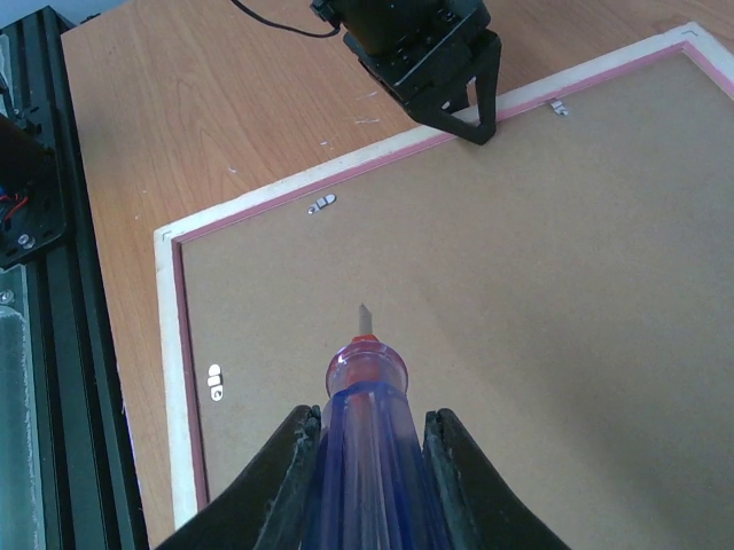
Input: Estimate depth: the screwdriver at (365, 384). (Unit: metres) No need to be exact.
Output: 0.10
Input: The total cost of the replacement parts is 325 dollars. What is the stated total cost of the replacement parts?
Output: The stated total cost is 325 dollars.
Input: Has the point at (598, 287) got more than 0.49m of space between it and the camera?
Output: No.
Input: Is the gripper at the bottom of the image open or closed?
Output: The gripper is closed around the handle of a tool.
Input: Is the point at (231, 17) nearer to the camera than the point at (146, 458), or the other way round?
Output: point at (146, 458)
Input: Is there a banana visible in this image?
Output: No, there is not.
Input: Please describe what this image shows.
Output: A black gripper holds a screwdriver with a translucent blue and purple handle above a brown panel in a white and pink frame, which lies on a wooden surface while another black robotic gripper is positioned at the frame's edge.
